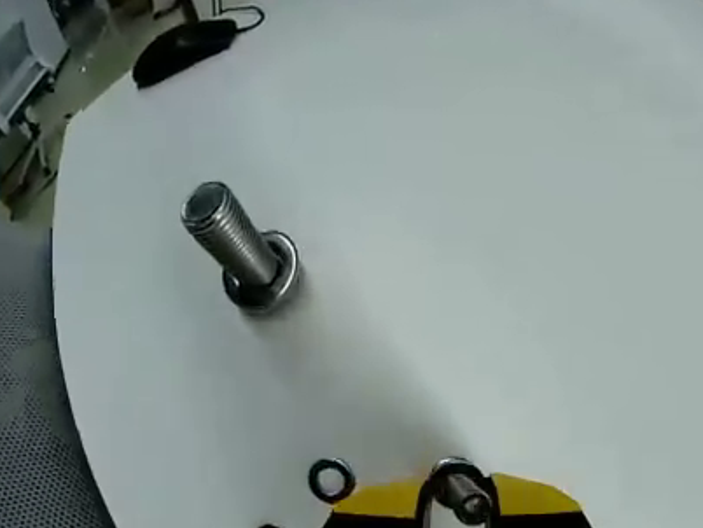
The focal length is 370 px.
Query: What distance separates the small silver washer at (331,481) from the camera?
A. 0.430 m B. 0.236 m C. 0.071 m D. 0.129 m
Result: D. 0.129 m
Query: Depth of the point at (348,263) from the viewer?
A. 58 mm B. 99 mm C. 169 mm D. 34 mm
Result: C. 169 mm
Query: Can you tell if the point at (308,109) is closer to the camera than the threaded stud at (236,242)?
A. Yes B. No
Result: B. No
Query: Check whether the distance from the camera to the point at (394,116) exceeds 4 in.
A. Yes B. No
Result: A. Yes
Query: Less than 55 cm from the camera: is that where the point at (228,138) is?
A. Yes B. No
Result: A. Yes
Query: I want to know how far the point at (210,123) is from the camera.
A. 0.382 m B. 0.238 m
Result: B. 0.238 m
